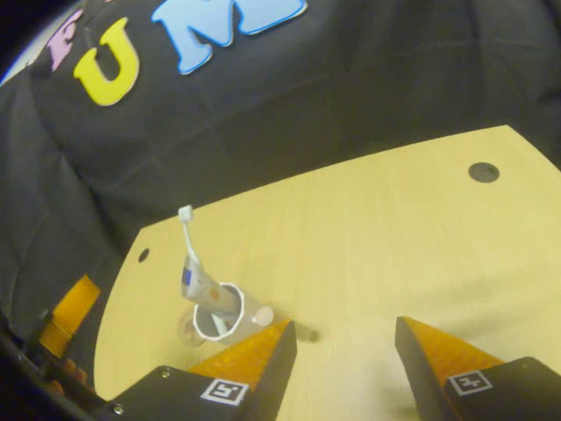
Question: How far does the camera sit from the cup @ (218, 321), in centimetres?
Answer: 23.7

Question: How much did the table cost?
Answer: I can't tell from the photo.

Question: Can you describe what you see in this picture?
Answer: I see a light wooden table with a toothbrush standing in a white cup, my orange and black gripper fingers in front, and a dark cloth behind with colorful letters on it.

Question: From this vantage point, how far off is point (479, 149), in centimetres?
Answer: 34.5

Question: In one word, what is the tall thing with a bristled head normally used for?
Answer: Brushing

